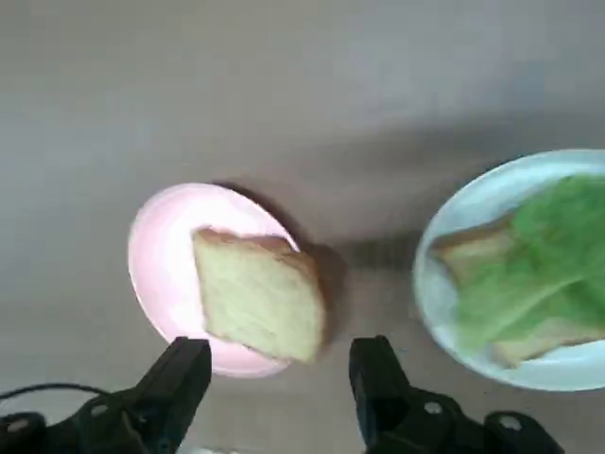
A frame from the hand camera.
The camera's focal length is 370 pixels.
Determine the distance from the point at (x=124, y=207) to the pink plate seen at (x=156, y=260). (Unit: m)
0.070 m.
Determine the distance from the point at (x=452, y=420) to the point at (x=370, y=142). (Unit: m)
0.231 m.
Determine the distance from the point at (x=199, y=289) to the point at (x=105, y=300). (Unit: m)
0.157 m.
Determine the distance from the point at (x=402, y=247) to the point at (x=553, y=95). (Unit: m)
0.149 m.
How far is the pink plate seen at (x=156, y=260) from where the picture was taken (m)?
0.375 m.
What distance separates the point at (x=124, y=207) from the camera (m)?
0.389 m.
